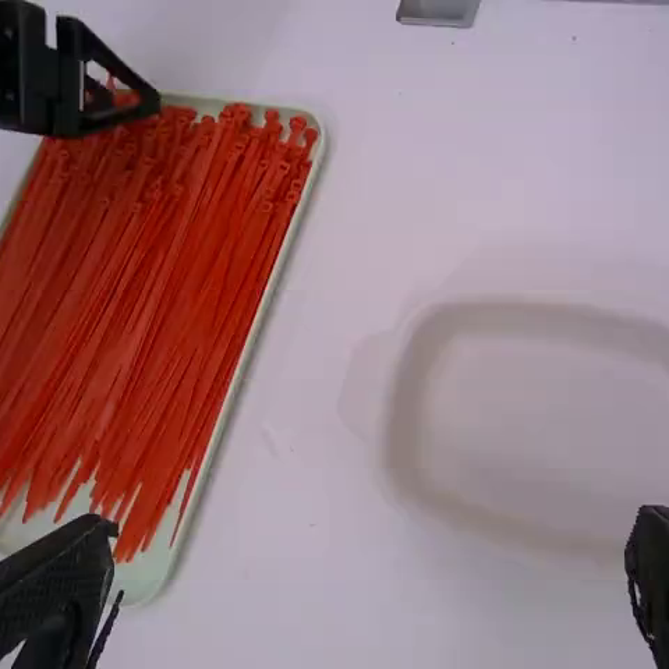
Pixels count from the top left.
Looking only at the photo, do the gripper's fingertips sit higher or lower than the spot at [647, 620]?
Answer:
higher
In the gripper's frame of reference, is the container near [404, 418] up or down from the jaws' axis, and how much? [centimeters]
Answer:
down by 12 cm
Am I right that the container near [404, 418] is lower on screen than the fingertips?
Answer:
no
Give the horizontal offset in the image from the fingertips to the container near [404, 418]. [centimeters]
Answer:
right by 2 cm
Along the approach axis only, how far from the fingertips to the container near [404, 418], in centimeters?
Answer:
21 cm
